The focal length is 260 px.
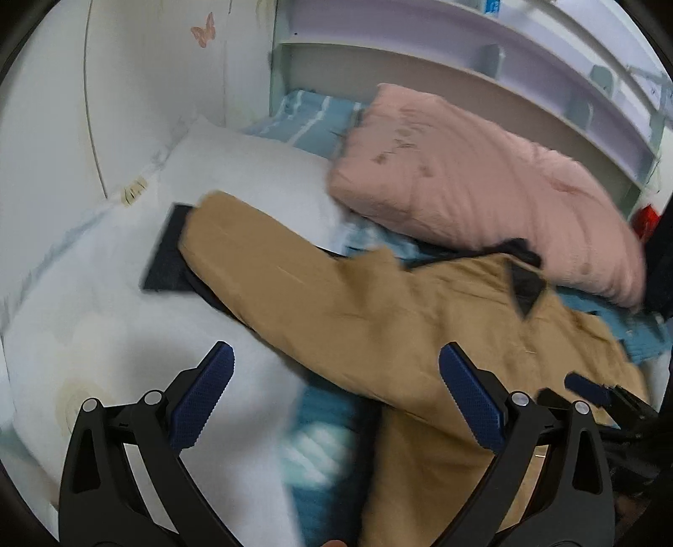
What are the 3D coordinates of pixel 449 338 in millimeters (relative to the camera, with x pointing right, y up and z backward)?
(145, -88, -304)

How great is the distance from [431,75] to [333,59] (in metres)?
0.345

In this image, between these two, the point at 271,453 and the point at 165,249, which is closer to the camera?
the point at 271,453

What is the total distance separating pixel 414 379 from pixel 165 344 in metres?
0.246

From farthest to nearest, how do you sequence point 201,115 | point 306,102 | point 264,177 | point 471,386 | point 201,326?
point 306,102 → point 201,115 → point 264,177 → point 201,326 → point 471,386

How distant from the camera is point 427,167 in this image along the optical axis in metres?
0.375

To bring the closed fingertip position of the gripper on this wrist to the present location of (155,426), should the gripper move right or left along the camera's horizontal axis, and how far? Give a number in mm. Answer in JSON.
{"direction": "left", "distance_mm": 56}

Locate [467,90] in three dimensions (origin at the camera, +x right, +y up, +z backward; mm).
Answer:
(448, 618, -634)

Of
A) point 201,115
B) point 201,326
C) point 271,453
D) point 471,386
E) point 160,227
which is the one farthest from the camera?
point 201,115

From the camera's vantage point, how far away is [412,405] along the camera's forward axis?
21.9cm

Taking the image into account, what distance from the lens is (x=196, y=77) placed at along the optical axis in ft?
1.207

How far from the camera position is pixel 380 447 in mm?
216

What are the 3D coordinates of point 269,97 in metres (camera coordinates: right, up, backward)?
(-0.240, 0.622, -0.748)

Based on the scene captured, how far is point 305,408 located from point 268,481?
0.095 m

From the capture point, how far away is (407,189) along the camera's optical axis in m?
0.377

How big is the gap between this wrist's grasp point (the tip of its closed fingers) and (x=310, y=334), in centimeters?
12.4

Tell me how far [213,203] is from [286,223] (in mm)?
118

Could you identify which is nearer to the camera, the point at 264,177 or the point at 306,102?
the point at 264,177

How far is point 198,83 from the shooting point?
383 mm

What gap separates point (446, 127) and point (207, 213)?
46.3 centimetres

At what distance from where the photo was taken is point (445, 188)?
373 mm

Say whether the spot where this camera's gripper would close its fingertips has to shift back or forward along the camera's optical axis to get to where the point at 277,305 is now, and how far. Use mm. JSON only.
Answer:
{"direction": "forward", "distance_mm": 118}

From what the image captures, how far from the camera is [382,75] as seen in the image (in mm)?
691

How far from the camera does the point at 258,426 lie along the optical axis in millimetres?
198

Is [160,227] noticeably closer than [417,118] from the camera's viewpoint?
Yes

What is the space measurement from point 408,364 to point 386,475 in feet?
0.388

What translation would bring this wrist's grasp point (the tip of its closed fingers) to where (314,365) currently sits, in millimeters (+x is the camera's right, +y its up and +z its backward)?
(-21, -53, -96)
